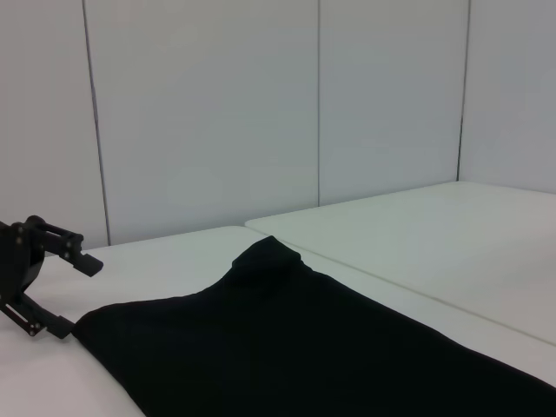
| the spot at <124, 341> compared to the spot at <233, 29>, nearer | the spot at <124, 341> |
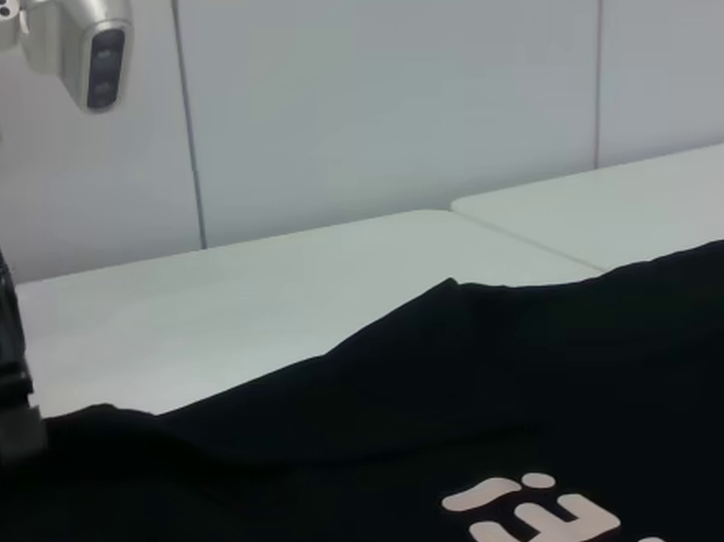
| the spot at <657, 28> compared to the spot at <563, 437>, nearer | the spot at <563, 437> |
